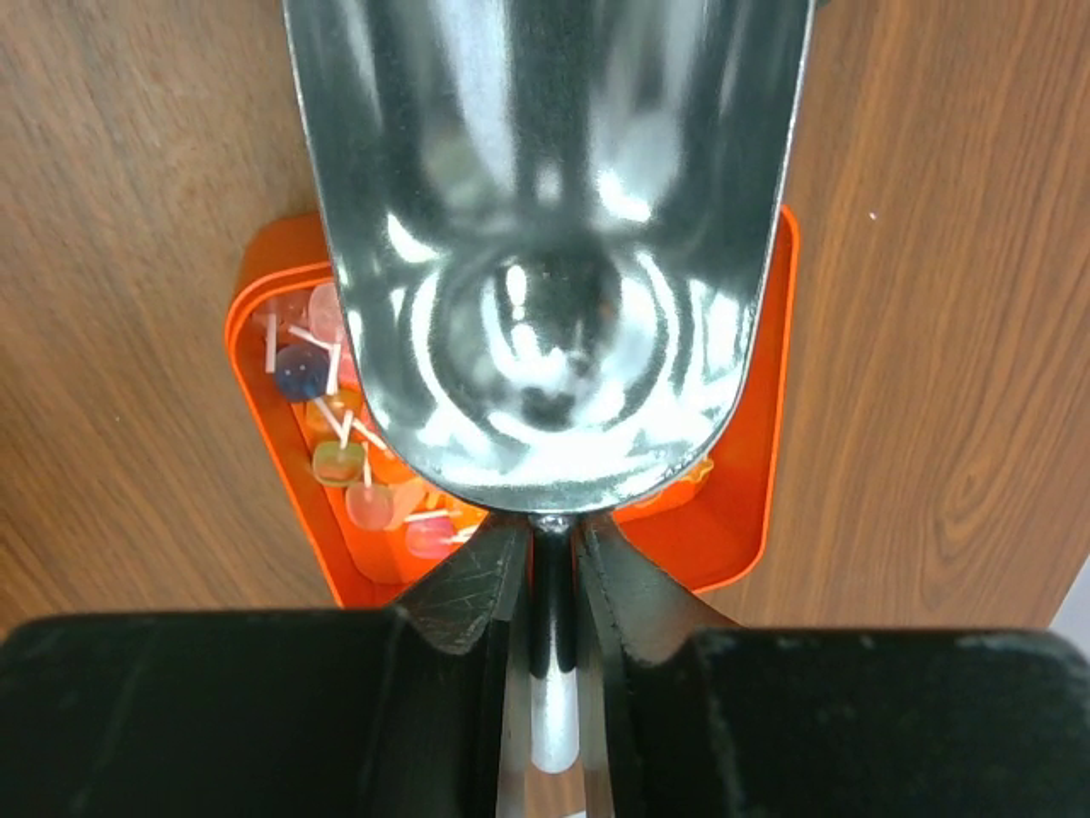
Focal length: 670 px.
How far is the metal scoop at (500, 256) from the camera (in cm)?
8.7
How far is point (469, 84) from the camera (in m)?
0.07
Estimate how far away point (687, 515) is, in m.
0.35
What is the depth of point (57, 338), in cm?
22.8
